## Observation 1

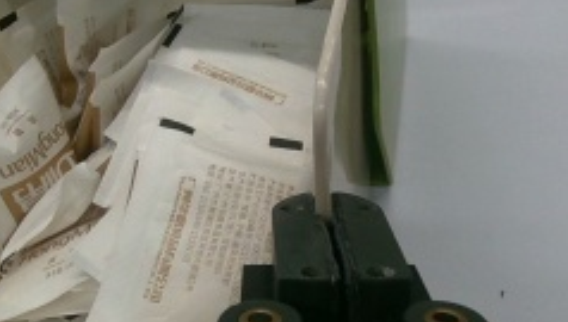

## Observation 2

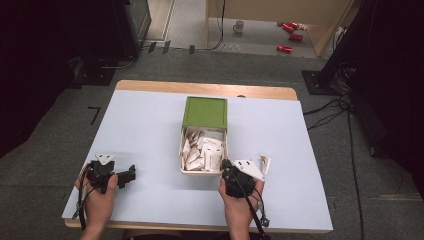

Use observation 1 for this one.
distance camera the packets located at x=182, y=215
14.3 cm.
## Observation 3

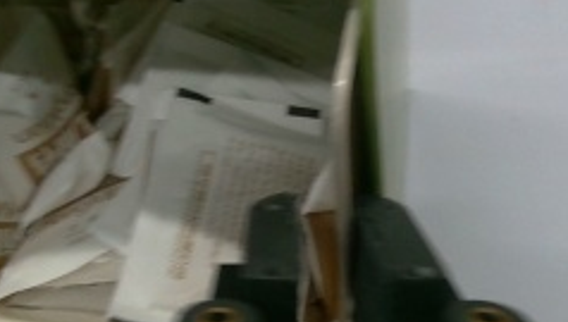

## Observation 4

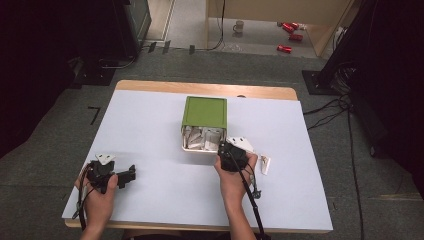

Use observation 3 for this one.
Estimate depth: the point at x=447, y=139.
22.7 cm.
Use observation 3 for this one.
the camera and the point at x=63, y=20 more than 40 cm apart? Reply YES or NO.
NO.
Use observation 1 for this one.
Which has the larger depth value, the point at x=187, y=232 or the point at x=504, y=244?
The point at x=504, y=244.
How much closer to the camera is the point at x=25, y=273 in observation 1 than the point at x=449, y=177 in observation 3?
5.5 cm.
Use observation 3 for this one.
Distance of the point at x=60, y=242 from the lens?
16.0 cm.
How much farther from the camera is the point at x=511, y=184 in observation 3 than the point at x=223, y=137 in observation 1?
4.2 cm.
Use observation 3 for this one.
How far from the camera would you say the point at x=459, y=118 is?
23.4 cm.
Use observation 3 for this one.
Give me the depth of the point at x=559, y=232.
18.6 cm.
